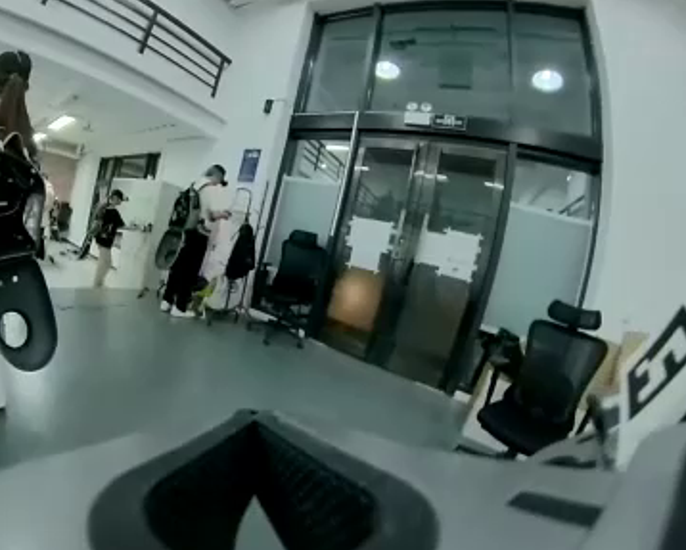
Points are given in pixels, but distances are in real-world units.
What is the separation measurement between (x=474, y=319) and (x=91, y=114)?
18.119 ft

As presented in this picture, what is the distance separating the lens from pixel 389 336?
10.391ft

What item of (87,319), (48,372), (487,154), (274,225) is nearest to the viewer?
(48,372)

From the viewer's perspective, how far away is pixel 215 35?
304.4 cm

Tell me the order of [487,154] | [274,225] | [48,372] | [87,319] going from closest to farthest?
1. [48,372]
2. [87,319]
3. [487,154]
4. [274,225]

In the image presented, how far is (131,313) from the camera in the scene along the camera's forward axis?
242.0cm

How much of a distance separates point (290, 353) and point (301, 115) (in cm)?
293.3

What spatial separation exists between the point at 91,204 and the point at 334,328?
5189 millimetres

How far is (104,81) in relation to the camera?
189.9 cm

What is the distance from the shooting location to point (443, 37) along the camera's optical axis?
9.721 ft

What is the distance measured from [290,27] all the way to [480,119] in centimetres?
268.3

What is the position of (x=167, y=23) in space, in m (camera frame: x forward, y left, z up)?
(2.362, 1.886, 3.096)

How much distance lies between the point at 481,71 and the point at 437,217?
1751mm

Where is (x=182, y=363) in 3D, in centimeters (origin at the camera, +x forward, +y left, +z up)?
(188.2, 116.5, -68.2)

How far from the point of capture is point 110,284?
3.334 metres

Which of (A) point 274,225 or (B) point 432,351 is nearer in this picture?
(B) point 432,351

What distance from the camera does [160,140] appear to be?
12.930 feet

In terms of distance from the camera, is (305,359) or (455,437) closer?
(455,437)

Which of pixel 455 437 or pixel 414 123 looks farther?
pixel 414 123

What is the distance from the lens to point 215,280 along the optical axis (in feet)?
9.817

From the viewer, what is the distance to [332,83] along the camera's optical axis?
3.433m

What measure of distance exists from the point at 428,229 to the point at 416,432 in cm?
193.6

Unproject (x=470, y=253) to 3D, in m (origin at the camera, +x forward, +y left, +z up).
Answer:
(2.930, -1.278, 0.204)
